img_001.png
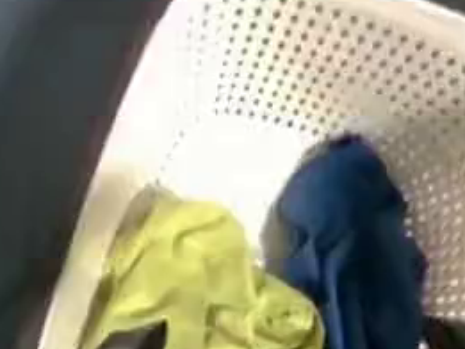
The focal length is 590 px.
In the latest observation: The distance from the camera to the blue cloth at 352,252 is 19.5 in.
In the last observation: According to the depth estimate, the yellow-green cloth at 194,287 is 16.8 in from the camera.
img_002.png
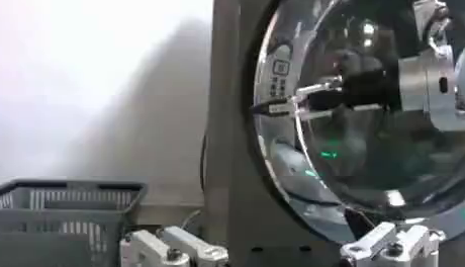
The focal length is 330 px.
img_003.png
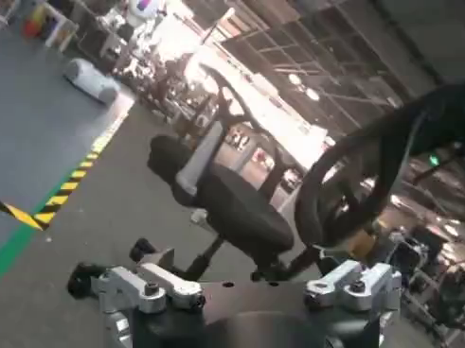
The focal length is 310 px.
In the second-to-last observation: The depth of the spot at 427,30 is 14.7 in.
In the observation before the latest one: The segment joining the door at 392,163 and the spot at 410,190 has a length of 2.3 in.
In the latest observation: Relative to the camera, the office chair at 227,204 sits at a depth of 31.0 in.
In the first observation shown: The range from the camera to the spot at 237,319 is 17.0 in.
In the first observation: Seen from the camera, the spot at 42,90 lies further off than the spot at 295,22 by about 3.1 in.
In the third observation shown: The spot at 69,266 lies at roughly 40.1 in from the camera.
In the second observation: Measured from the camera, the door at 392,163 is 21.9 in away.
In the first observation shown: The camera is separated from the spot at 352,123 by 20.0 in.
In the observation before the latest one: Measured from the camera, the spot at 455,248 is 22.4 in away.
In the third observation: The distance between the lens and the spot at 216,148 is 30.3 in.
